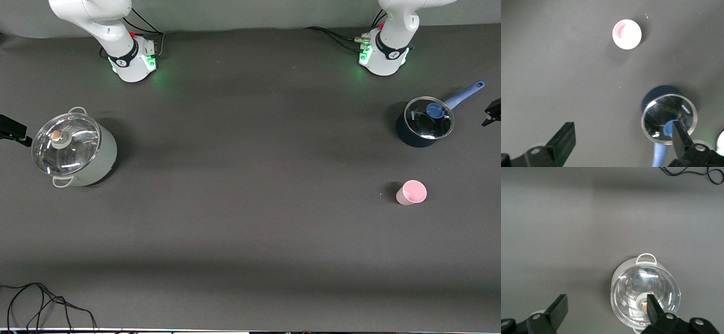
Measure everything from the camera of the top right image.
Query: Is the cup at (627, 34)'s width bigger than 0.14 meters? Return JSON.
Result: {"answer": false}
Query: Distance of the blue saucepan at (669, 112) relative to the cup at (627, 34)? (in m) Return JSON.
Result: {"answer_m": 0.266}
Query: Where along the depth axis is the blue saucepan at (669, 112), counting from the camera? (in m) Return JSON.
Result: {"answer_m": 0.518}
